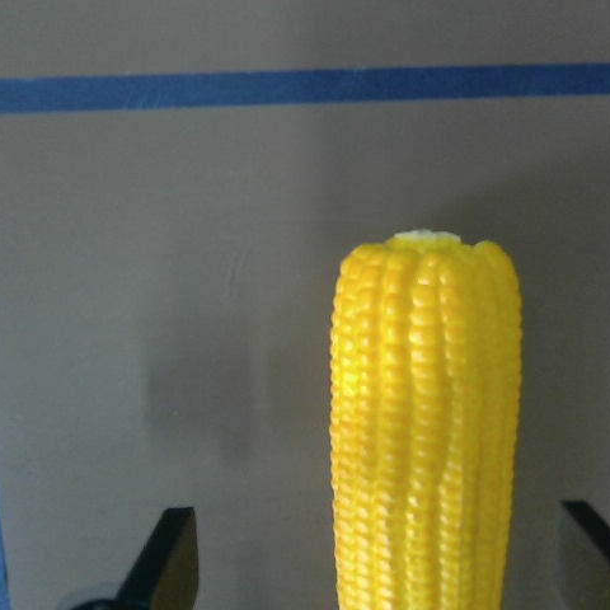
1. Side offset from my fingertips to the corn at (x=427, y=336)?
Roughly 0.012 m to the right.
